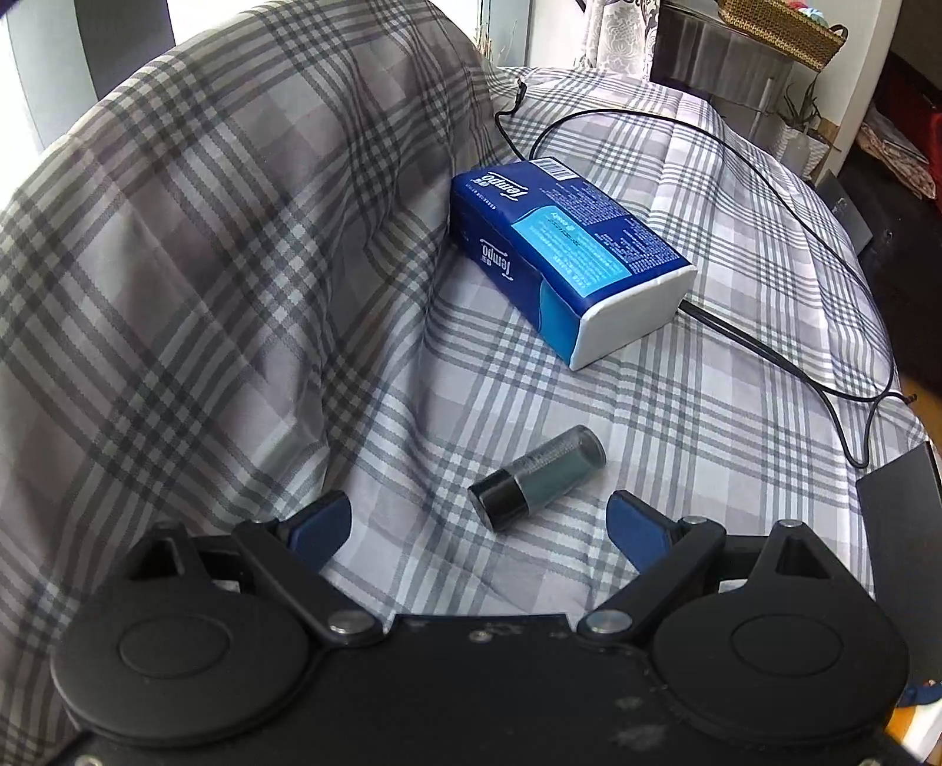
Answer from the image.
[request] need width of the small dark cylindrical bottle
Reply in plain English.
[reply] 2.8 cm or so.
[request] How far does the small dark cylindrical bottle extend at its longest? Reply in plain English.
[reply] 7.1 cm or so.
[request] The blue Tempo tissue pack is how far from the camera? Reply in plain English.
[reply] Somewhere near 24.0 cm.
